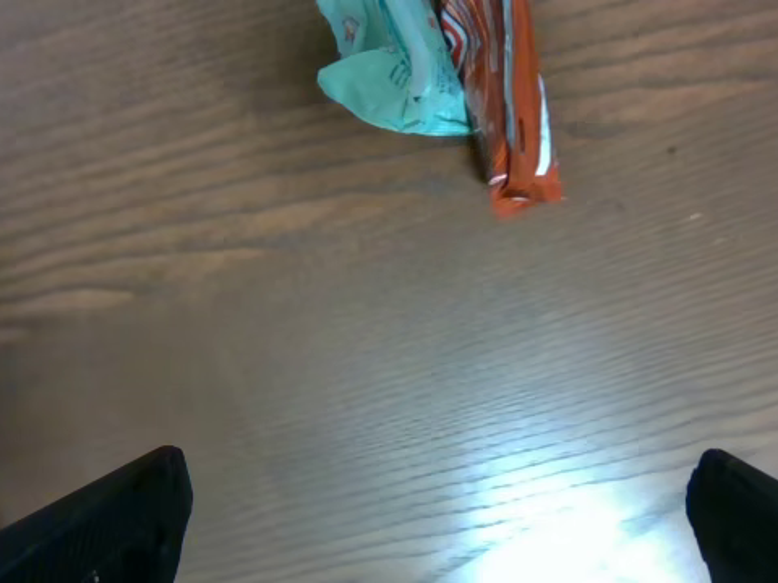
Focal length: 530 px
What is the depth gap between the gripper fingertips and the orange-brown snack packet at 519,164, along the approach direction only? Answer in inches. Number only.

6.6

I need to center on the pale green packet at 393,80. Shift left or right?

left

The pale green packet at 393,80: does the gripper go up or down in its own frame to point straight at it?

up

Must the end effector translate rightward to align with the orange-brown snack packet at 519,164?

yes

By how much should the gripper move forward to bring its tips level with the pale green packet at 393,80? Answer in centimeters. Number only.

17.1

